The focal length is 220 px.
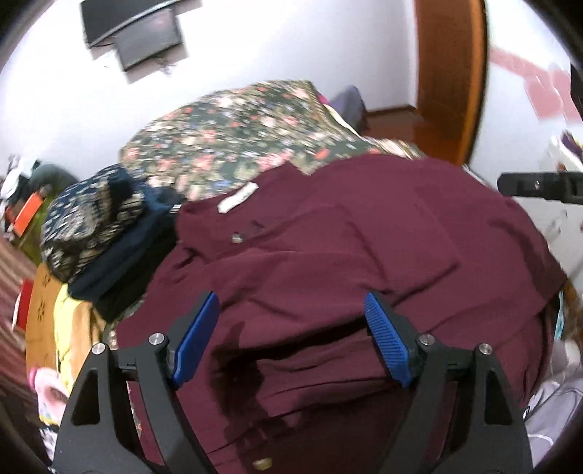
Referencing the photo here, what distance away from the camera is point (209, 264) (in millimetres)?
245

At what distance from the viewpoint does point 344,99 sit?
1281 millimetres

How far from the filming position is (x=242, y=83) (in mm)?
1198

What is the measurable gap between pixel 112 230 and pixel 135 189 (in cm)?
7.0

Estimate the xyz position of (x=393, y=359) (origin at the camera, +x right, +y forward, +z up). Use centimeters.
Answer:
(3.9, 7.0, -4.8)

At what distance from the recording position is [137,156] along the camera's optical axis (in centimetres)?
52.1

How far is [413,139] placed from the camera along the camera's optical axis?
1422mm

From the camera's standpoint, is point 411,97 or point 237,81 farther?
point 411,97

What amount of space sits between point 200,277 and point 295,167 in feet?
0.65

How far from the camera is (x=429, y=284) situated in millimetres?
132

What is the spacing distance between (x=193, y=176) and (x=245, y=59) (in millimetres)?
1220

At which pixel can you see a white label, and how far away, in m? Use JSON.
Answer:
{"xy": [237, 197], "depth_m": 0.322}

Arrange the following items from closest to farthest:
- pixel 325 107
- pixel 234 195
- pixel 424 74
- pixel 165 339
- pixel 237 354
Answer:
pixel 165 339, pixel 237 354, pixel 234 195, pixel 325 107, pixel 424 74

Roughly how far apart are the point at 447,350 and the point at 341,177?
23.8cm

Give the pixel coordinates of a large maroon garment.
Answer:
(345,247)

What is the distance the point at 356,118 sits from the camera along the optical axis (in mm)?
1337

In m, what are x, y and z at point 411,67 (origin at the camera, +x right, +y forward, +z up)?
(1.127, 1.435, 1.592)

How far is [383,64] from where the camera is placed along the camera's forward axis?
4.528ft

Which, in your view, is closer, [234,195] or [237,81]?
[234,195]
